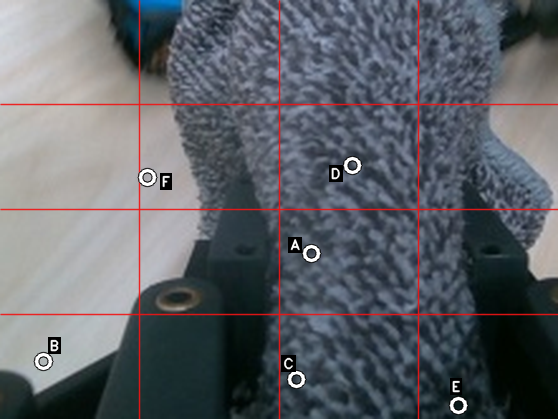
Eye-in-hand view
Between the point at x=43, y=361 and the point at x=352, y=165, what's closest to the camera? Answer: point at x=352, y=165
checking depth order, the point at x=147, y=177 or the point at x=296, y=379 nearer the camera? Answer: point at x=296, y=379
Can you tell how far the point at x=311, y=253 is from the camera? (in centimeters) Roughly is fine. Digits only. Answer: 8
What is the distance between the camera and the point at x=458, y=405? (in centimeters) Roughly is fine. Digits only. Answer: 7
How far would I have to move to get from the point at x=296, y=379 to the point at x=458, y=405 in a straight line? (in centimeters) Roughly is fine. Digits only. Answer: 2
